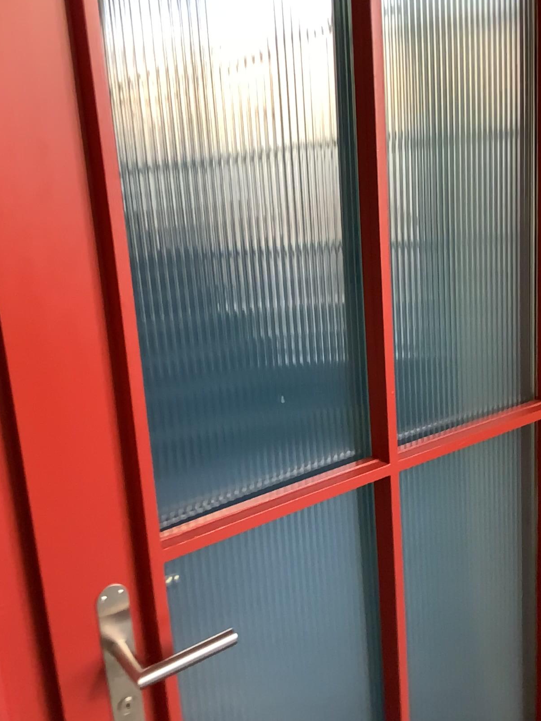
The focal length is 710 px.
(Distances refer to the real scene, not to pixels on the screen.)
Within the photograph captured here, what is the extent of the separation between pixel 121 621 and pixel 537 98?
3.33 ft

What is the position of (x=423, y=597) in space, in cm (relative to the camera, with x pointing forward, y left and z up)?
(173, -36, -57)

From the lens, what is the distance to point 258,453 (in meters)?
3.03

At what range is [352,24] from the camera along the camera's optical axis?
0.93 meters

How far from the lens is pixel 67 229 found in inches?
29.8

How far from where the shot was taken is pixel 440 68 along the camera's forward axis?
1.49 meters

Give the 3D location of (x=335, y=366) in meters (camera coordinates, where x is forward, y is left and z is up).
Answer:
(3.18, -0.29, -0.03)

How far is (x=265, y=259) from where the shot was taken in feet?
11.6

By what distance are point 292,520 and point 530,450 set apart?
539 mm

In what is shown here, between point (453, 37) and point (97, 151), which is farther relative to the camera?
point (453, 37)

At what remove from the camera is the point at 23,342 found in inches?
29.3

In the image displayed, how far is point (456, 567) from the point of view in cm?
172

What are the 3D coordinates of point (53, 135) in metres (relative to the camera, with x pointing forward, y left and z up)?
(0.73, 0.22, 0.23)

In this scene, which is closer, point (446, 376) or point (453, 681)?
point (446, 376)

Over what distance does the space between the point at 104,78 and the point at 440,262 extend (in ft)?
3.35

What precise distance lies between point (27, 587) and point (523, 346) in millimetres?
916

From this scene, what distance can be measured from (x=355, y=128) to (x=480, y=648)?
1347 mm

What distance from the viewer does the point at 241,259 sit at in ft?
11.6

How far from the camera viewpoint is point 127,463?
0.83 meters

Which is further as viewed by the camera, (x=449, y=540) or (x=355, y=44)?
(x=449, y=540)

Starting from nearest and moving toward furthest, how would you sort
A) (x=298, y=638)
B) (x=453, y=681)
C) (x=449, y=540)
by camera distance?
(x=298, y=638) < (x=449, y=540) < (x=453, y=681)

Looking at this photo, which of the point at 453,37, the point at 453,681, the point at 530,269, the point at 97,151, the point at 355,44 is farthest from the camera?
the point at 453,681

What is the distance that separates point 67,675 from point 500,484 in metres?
1.09
